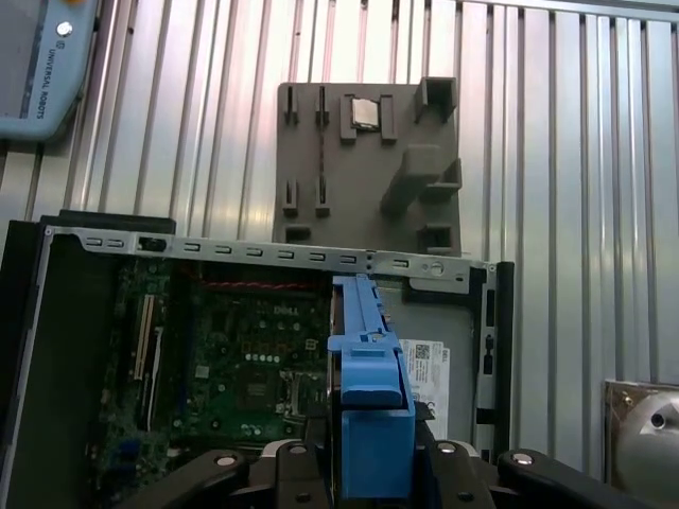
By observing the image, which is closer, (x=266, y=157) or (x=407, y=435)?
(x=407, y=435)

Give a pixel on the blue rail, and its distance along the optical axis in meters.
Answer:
[368,393], 0.121 meters

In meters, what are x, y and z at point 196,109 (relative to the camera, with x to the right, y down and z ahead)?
(-0.166, -0.178, 0.493)

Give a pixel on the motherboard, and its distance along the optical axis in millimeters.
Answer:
(245, 362), 437 millimeters

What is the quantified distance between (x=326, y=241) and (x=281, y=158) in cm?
10.9

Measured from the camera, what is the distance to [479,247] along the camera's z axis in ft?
1.585

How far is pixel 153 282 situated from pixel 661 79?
2.162 ft

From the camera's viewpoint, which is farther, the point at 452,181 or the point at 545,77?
the point at 545,77

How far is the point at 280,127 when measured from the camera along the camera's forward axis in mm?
487

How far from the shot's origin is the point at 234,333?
441 millimetres

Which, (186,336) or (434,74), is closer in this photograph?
(186,336)

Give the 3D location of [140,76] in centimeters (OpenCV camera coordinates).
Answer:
(-23.5, -21.9, 49.6)

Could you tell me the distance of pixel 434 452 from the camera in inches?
4.37

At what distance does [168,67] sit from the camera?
500 millimetres

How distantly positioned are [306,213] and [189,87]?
21.0 cm

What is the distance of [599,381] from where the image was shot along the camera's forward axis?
0.467 m

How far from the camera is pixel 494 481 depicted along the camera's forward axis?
0.360ft

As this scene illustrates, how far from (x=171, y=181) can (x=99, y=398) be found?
0.243 meters

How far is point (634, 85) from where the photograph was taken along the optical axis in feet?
1.711
